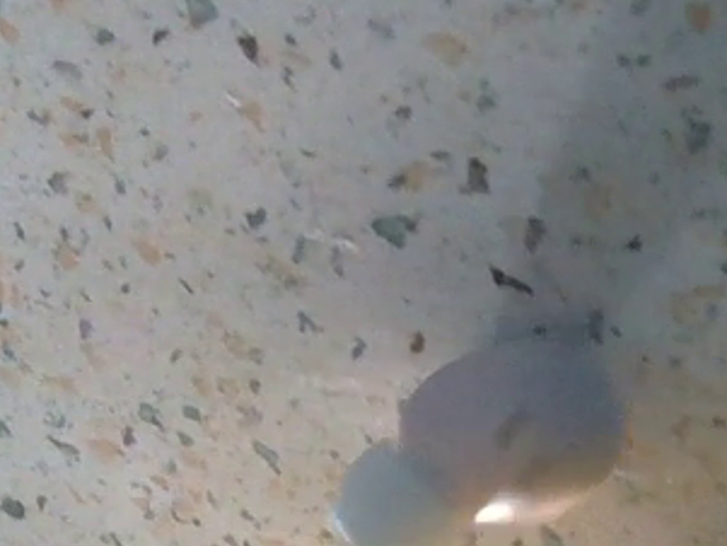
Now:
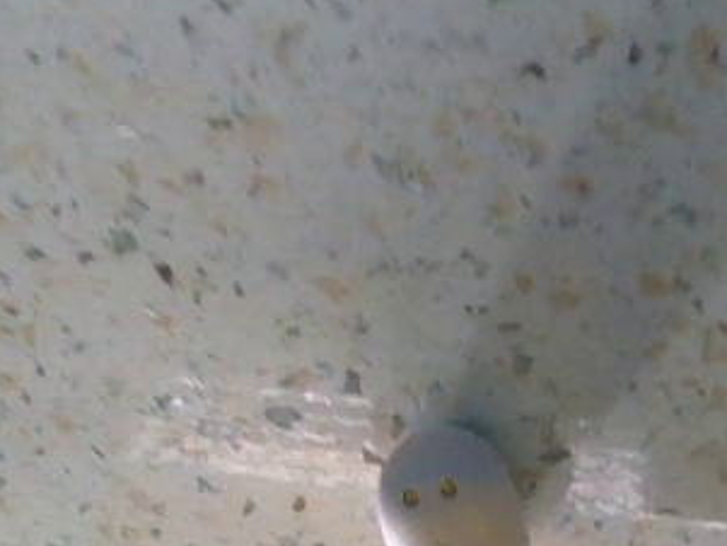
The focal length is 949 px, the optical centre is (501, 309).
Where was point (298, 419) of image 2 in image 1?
[412, 230]
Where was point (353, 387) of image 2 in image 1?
[478, 183]
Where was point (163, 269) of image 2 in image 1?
[246, 41]
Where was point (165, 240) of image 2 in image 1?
[247, 2]
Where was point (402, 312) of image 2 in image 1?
[537, 74]
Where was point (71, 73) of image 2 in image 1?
out of view
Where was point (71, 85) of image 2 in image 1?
out of view
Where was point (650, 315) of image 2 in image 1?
out of view
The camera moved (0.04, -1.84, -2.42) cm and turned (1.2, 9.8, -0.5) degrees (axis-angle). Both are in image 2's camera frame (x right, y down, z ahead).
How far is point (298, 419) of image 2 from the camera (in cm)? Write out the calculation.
Same point in image 1: (412, 230)
Lens distortion: small
Corrected for the turn = (412, 230) rotated by (-1.2, -9.8, 0.5) degrees = (245, 246)
Disparity in y = 246 - 419 = -173 px
Pixels from centre = 246 - 309 = -63 px
Depth = (focal length * move down - pixels from centre * move ahead) / disparity = (949 * (-1.84) - (-63) * (-2.42)) / (-173) = (-1746.16 - 152.46) / (-173) = -1898.62 / (-173) = 11.0 cm
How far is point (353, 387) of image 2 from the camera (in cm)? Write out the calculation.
Same point in image 1: (478, 183)
Lens distortion: small
Corrected for the turn = (478, 183) rotated by (-1.2, -9.8, 0.5) degrees = (315, 200)
Disparity in y = 200 - 387 = -187 px
Pixels from centre = 200 - 309 = -109 px
Depth = (focal length * move down - pixels from centre * move ahead) / disparity = (949 * (-1.84) - (-109) * (-2.42)) / (-187) = (-1746.16 - 263.78) / (-187) = -2009.94 / (-187) = 10.7 cm
